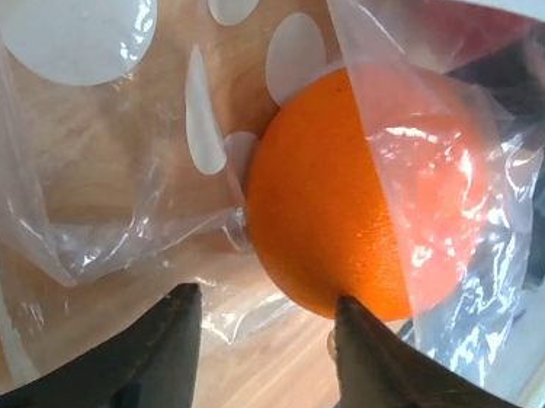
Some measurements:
**Question:** Please tell me the depth of the zip-top bag at <70, 183> as seen from the camera. Answer in inches.
**Answer:** 4.8 inches.

**Question:** distance from camera to the orange at <353, 219>? Answer in inches.
**Answer:** It's about 5.7 inches away.

**Question:** Quick one: depth of the spot at pixel <234, 145>? Answer in inches.
**Answer:** Looks like 6.4 inches.

